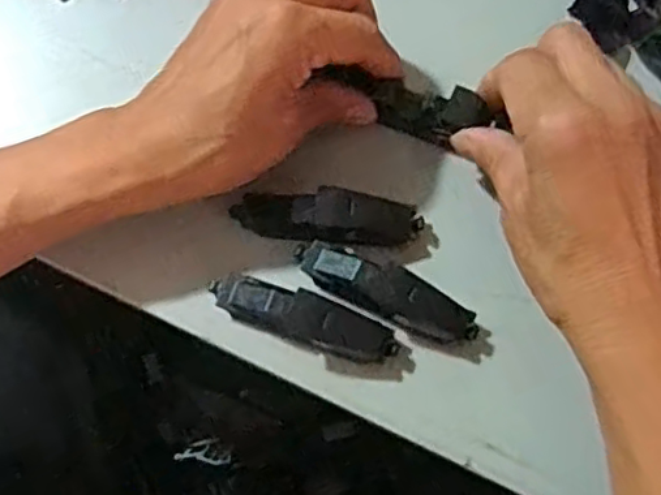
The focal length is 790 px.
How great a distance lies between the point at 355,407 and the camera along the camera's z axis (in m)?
0.331

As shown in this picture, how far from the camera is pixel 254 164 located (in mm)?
318

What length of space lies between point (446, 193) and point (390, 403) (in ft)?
0.319

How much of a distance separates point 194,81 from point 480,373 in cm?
16.8

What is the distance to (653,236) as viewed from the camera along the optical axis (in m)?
0.274

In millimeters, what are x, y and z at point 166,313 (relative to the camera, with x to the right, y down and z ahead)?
(-71, 28, 338)

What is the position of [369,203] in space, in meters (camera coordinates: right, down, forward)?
(0.017, -0.019, 0.337)

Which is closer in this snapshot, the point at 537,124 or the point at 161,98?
the point at 537,124

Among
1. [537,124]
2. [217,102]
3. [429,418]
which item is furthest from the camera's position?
[429,418]

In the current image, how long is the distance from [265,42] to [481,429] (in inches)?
7.05

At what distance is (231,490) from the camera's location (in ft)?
1.745

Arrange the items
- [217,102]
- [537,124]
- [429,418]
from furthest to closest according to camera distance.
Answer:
[429,418]
[217,102]
[537,124]

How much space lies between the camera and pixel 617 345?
27.3 cm

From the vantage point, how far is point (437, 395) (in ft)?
1.089

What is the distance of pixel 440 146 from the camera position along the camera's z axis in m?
0.356

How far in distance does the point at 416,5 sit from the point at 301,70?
0.106 meters

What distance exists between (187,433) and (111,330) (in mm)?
86

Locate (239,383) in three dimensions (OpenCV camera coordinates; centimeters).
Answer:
(-6.2, 9.2, 53.2)

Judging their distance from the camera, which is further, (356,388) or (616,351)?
(356,388)

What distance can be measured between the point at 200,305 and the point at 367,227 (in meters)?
0.080

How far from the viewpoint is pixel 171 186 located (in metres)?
0.309

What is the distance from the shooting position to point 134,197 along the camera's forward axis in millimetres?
309

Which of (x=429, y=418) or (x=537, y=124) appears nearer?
(x=537, y=124)
